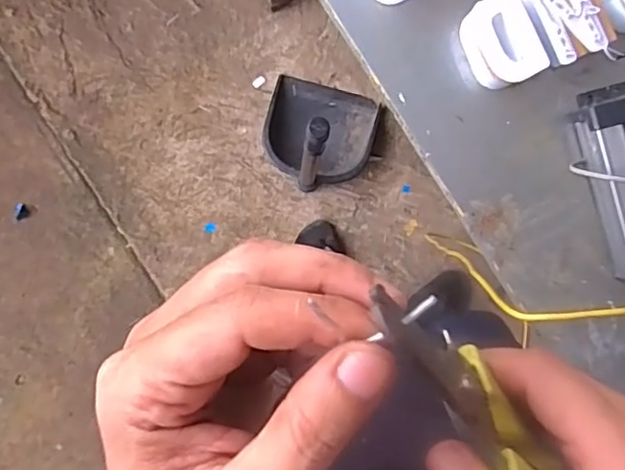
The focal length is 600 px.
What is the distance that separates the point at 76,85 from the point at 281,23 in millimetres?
464

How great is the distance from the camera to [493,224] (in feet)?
1.92

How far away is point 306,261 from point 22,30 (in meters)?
1.39

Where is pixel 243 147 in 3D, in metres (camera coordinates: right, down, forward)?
(-0.148, -0.202, 1.361)

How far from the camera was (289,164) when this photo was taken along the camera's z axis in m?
1.35

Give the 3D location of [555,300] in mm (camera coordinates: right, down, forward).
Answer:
(248, 66, 589)

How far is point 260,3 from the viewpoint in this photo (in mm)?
1319

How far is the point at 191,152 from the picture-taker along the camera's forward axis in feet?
4.50

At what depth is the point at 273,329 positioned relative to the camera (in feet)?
0.58

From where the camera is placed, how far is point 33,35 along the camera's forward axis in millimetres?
1346

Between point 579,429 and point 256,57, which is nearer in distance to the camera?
point 579,429

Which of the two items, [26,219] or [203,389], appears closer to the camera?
[203,389]

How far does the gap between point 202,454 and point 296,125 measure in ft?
3.92

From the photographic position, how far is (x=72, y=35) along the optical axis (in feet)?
4.42

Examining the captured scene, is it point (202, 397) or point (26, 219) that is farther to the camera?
point (26, 219)

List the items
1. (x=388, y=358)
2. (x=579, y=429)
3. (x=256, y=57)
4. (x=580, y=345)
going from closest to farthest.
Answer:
(x=388, y=358)
(x=579, y=429)
(x=580, y=345)
(x=256, y=57)

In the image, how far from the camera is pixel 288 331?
178mm

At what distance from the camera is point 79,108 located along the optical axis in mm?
1361

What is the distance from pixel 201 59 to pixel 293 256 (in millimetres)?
1243

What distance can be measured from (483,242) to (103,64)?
1.06m

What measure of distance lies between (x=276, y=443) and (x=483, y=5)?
1.603 ft

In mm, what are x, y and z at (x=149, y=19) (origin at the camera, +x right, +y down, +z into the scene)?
(-357, -483, 1345)

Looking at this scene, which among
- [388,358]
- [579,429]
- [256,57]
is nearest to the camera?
[388,358]
